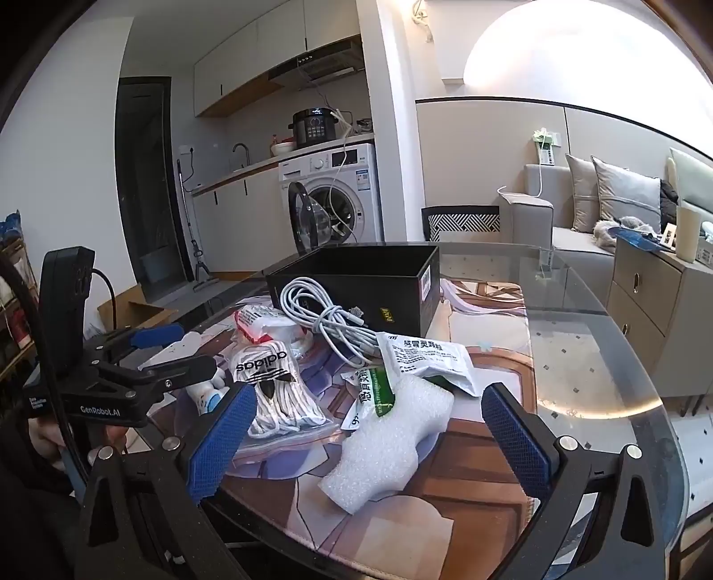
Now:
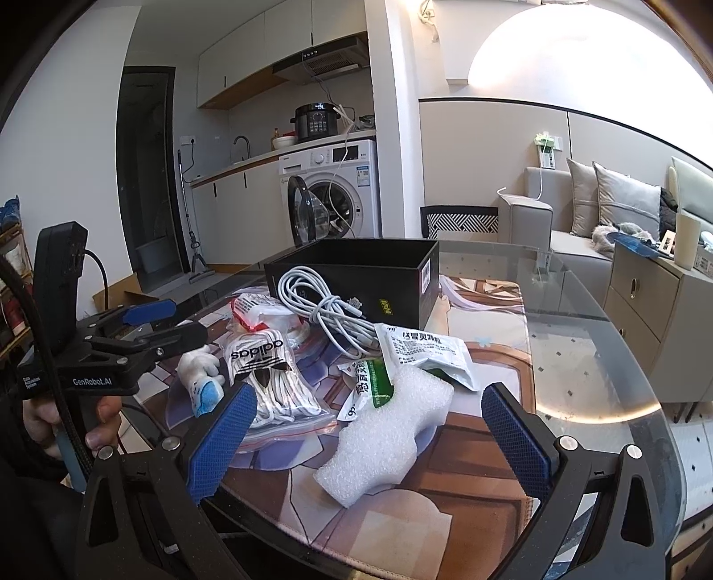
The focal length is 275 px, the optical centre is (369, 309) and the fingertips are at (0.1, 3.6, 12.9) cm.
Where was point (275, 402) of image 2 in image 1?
[280, 413]
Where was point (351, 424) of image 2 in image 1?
[354, 434]
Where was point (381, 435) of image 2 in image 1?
[382, 443]
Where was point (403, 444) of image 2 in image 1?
[404, 452]
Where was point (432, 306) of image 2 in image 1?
[434, 311]
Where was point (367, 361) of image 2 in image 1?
[370, 369]
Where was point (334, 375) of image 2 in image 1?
[337, 384]
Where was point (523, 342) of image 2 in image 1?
[524, 345]
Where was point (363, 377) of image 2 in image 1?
[366, 386]
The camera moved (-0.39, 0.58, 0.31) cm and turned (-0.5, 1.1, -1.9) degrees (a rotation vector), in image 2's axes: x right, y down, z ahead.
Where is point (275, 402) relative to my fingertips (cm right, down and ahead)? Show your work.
Same point in image 1: (280, 413)
Lens distortion: small
Corrected for the turn = (280, 413) rotated by (0.5, -1.1, 1.9) degrees = (271, 408)
Shift in y = 408 - 402 = 6 px, too small to triangulate
Depth by eye ≈ 17.4 cm
Right of the camera ≈ -6.6 cm
Down from the camera ≈ 6.4 cm
Offset = (right, down, depth) - fingertips = (-6.6, 6.4, 17.4) - (0.1, 3.6, 12.9) = (-6.7, 2.8, 4.5) cm
If I closed now, would that point be between the fingertips? no
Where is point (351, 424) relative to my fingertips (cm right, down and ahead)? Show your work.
Same point in image 1: (354, 434)
Lens distortion: small
Corrected for the turn = (354, 434) rotated by (0.5, -1.1, 1.9) degrees = (345, 431)
Shift in y = 431 - 424 = 7 px, too small to triangulate
Depth by eye ≈ 14.1 cm
Right of the camera ≈ -1.0 cm
Down from the camera ≈ 6.3 cm
Offset = (right, down, depth) - fingertips = (-1.0, 6.3, 14.1) - (0.1, 3.6, 12.9) = (-1.1, 2.7, 1.2) cm
If I closed now, would that point be between the fingertips? no
